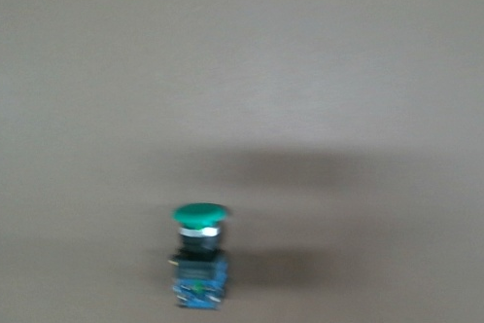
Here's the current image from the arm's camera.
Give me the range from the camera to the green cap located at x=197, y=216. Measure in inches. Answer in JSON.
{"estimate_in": 10.9}
